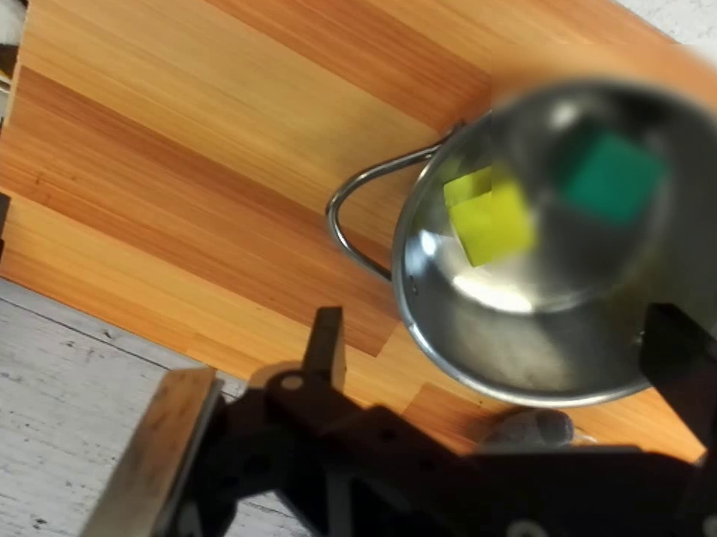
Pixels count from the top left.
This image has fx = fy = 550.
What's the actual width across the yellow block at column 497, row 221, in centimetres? 3.1 centimetres
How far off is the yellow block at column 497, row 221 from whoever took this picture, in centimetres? 22.3 centimetres
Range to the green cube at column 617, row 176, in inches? 8.9 inches
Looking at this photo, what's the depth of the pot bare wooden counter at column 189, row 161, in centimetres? 25.1 centimetres
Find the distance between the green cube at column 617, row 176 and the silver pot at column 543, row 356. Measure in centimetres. 8.0 centimetres
